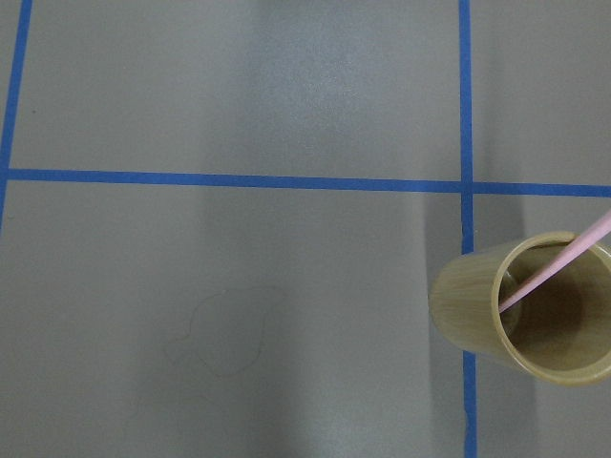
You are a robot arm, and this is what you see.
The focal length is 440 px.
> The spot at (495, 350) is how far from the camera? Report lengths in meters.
The spot at (495, 350) sits about 0.254 meters away.
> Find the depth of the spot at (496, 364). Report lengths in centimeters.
Its depth is about 35.7 centimeters.
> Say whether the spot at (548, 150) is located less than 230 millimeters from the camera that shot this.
No.
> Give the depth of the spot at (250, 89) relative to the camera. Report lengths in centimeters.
38.8 centimeters.
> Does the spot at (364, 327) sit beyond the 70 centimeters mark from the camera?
No.
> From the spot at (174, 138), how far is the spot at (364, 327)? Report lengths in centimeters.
About 22.8 centimeters apart.
